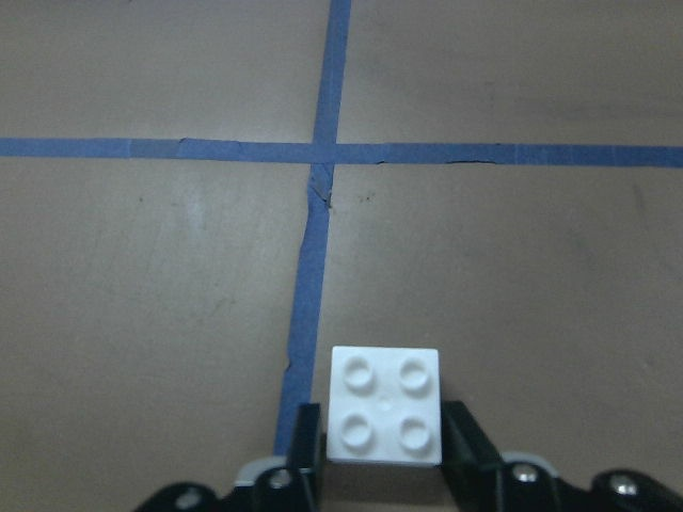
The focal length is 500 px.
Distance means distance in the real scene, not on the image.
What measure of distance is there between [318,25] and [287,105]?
0.05 metres

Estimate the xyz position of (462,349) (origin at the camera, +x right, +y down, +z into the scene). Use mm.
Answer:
(40, 31, 166)

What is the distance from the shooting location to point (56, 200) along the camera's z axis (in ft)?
0.68

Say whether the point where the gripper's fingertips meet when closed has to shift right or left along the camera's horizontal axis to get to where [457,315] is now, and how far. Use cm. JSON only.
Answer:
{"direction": "right", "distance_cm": 2.7}

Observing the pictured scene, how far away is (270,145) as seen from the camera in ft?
0.69

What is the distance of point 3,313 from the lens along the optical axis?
18.7 cm

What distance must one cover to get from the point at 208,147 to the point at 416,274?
0.10 m

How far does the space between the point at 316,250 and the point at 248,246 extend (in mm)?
26

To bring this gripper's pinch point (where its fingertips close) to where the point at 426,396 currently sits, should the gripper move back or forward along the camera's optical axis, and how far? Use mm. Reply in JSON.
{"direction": "back", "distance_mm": 21}

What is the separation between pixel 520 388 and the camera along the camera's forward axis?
6.27 inches

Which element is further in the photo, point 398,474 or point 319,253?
point 319,253

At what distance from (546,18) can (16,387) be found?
10.41 inches

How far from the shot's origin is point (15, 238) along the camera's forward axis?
20.1 cm

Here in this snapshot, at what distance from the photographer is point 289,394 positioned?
0.17 metres

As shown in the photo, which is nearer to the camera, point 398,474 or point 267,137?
point 398,474

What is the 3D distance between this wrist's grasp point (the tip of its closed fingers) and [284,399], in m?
0.03

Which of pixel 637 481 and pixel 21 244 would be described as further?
pixel 21 244

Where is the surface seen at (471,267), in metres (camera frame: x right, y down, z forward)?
(0.046, 0.004, 0.178)

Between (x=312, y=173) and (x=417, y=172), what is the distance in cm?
4.2

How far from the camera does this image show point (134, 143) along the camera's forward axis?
0.22m

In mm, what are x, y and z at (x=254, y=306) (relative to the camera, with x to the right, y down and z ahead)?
(-32, 18, 179)

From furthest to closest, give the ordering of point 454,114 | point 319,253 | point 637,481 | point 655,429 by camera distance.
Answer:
point 454,114 > point 319,253 > point 655,429 > point 637,481

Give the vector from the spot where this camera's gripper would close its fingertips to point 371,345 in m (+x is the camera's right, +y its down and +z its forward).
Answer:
(-0.002, -0.027, 0.009)

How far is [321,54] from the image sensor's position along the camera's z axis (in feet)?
0.75

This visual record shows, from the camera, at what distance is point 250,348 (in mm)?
173

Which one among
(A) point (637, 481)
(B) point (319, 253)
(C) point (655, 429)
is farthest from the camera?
(B) point (319, 253)

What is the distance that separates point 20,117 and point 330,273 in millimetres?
167
